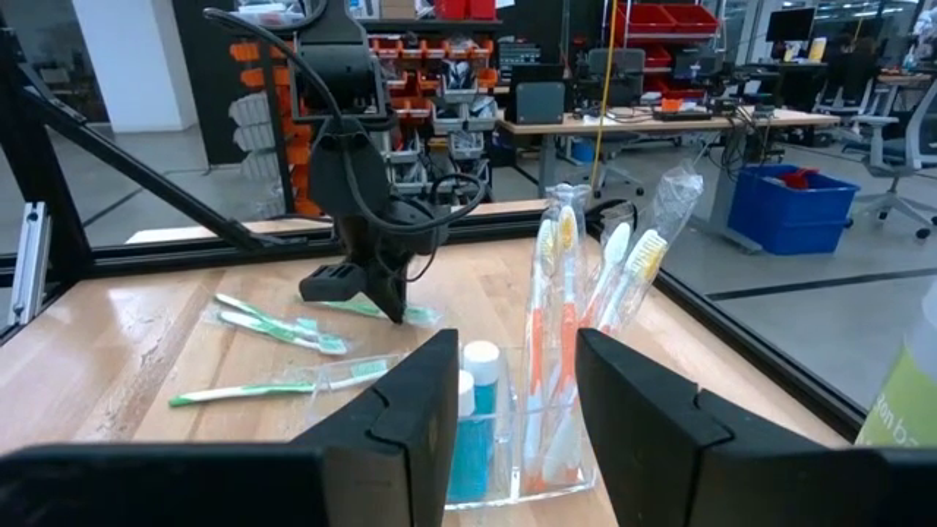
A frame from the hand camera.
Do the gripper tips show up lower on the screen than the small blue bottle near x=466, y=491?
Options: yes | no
no

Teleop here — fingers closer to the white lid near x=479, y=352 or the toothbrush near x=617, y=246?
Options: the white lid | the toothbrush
the white lid

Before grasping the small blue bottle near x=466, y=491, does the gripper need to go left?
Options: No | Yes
Yes

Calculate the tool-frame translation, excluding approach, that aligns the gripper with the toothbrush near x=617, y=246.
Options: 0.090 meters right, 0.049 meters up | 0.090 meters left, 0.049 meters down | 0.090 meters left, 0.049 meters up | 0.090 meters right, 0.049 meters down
0.090 meters right, 0.049 meters down

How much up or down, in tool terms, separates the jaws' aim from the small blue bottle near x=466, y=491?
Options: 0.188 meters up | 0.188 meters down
0.188 meters down

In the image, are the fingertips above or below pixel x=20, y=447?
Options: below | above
above

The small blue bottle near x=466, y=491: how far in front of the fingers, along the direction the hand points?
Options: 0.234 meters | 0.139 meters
0.139 meters

